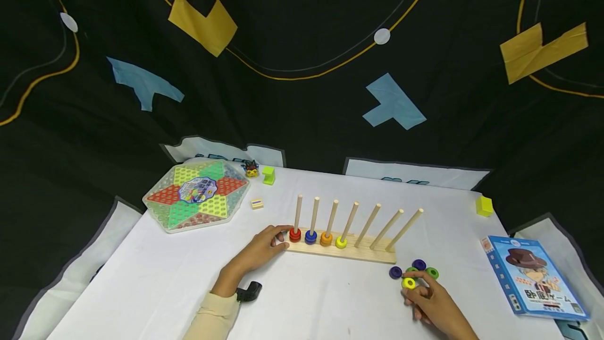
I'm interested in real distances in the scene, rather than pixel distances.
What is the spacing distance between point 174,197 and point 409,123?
0.656 meters

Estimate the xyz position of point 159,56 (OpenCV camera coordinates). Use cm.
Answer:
(-29.6, -25.2, 45.6)

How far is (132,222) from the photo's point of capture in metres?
0.588

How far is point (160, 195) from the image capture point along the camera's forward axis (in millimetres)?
645

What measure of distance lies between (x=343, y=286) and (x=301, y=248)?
0.435ft

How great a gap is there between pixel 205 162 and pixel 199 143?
0.231ft

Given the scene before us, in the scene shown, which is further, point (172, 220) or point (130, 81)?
point (172, 220)

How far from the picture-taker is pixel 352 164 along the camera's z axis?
0.725 metres

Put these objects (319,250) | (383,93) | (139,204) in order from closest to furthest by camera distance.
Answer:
1. (383,93)
2. (319,250)
3. (139,204)

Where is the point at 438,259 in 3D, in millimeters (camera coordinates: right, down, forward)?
(322, 250, 571)

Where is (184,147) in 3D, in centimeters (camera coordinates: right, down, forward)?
(-38.7, -7.5, 71.5)

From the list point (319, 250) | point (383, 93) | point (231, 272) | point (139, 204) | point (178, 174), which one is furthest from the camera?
point (178, 174)

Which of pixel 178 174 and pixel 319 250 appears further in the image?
pixel 178 174

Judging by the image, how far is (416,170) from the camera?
2.295 ft

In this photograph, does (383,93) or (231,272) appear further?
(383,93)

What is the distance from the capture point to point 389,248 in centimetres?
57.0

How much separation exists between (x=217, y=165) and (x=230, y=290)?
43.3 cm

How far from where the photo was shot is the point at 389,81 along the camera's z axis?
472 millimetres

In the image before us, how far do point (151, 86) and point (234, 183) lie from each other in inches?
13.25

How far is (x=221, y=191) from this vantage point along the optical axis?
664 millimetres

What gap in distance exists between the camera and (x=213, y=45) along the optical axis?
47.7 cm

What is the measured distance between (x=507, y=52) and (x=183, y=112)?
0.713m

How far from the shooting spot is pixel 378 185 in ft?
2.456
